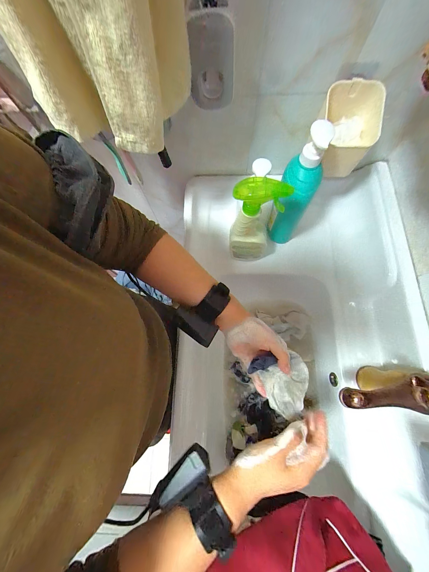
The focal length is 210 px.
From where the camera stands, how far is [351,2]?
1.459 feet

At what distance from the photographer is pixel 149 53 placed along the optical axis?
227mm

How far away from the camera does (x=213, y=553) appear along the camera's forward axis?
0.229 meters

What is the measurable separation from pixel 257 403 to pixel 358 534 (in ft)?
0.836

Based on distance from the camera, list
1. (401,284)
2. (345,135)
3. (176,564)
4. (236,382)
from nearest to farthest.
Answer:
(176,564) < (345,135) < (401,284) < (236,382)

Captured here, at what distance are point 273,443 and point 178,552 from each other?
14.3 cm

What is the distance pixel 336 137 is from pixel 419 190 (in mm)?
222

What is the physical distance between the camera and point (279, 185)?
0.340 meters

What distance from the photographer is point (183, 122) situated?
0.454 metres

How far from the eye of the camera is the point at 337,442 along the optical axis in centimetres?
48.0

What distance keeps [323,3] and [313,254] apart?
49.4cm

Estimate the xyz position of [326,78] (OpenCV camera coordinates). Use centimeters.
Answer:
(19.7, -36.6, 37.6)

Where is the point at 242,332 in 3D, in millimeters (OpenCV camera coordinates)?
(43, 73, 332)

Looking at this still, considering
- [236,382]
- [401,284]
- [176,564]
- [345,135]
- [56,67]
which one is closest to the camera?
[176,564]

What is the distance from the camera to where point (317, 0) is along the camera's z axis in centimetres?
39.6

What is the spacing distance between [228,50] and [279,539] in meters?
0.714

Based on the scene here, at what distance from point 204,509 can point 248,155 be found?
66.4 cm

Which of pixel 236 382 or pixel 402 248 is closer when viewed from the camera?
pixel 402 248

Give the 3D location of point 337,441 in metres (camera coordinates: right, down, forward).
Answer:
(0.277, 0.351, 0.482)

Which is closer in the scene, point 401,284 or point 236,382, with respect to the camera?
point 401,284

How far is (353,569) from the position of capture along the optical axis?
0.996ft

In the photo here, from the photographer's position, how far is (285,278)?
569 millimetres

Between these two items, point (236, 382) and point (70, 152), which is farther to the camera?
point (236, 382)
